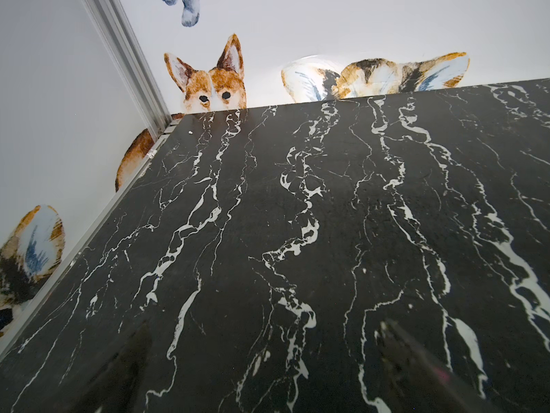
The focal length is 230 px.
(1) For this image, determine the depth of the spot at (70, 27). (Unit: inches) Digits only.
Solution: 11.6
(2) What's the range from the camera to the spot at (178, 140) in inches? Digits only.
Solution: 14.8
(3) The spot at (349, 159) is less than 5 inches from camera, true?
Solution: No
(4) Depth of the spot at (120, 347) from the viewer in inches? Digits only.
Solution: 3.4
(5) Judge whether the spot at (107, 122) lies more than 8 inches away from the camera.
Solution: Yes
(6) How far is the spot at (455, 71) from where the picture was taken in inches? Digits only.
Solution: 14.8
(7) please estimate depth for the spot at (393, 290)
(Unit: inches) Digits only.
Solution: 6.9
